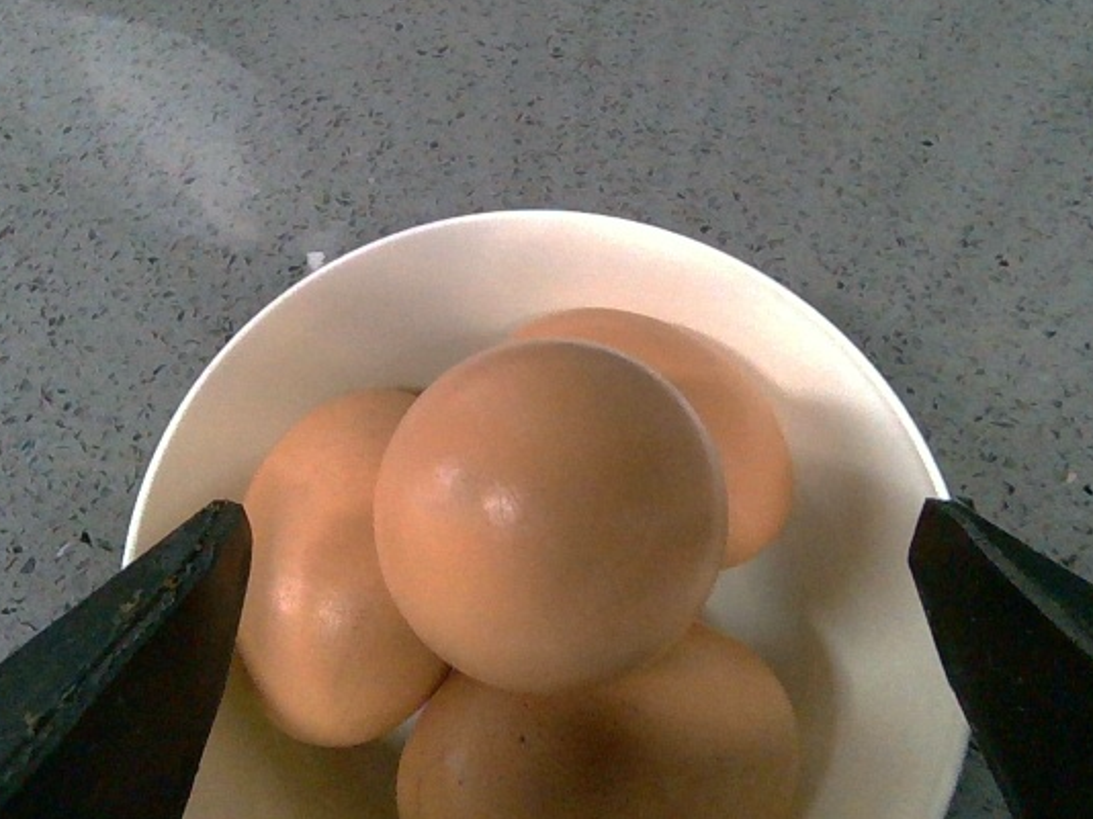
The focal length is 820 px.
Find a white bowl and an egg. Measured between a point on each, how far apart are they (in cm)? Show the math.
White bowl: pixel (827, 607), depth ~ 12.9 cm
Egg: pixel (340, 670), depth ~ 11.1 cm
Offset in the image plane ~ 7.4 cm
Depth offset = 12.9 - 11.1 = 1.8 cm
Straight-line distance = sqrt(offset in the image plane**2 + depth offset**2) = sqrt(7.4**2 + 1.8**2) = 7.6 cm
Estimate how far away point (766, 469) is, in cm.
13.0
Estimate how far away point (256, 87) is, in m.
0.242
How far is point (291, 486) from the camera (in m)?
0.122
